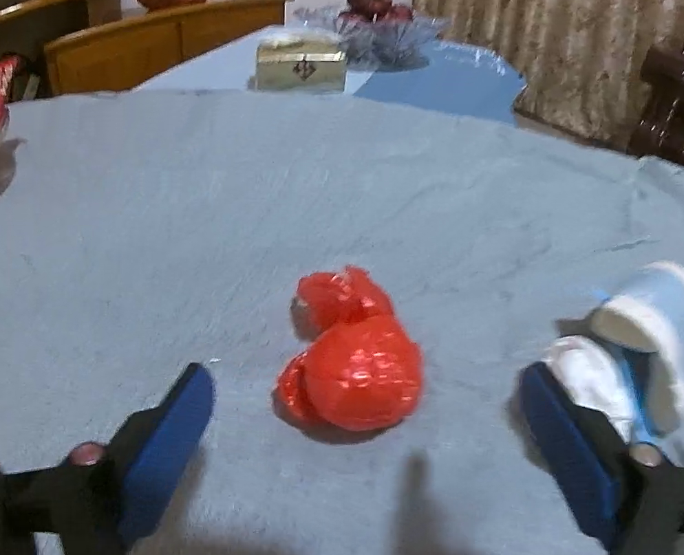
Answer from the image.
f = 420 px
> What depth would a depth sensor at the camera report for pixel (651, 39)? Measure in m. Just the number.
1.322
> I want to know how far pixel (552, 82) is from the camera. Measure in m. Just the number.
1.816
> farther from camera: pixel (489, 460) or pixel (506, 166)?
pixel (506, 166)
> I'd like to know the distance between pixel (552, 82) and pixel (506, 166). Measure in m. Just the number.
1.932
> Compared with pixel (249, 326), is pixel (468, 403) closer to the camera? Reply YES or NO.
YES.
> If I'm looking through this camera, how far away is pixel (217, 203)? Measure in m. Just the number.
0.307
